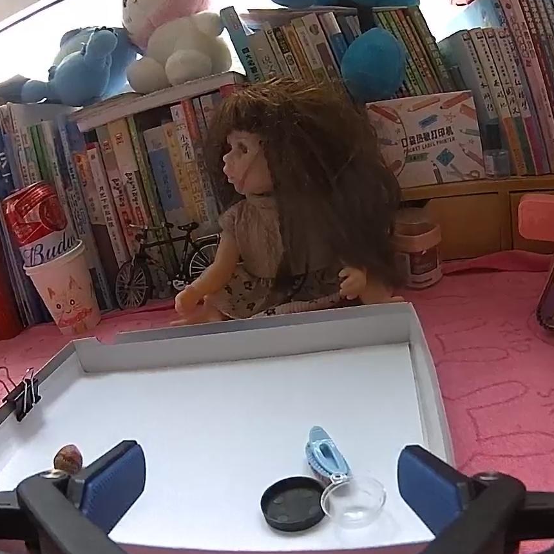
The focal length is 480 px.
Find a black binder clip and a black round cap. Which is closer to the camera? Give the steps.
Black binder clip: at (22, 397), depth ≈ 34.0 cm
Black round cap: at (295, 503), depth ≈ 23.3 cm
Comparison: 23.3 < 34.0
Answer: black round cap
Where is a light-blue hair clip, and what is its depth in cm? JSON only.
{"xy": [328, 455], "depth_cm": 25.8}
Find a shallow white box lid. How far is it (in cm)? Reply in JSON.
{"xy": [430, 387], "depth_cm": 26.2}
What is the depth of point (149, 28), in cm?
53.3
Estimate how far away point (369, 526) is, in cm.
21.4
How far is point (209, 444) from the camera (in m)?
0.299
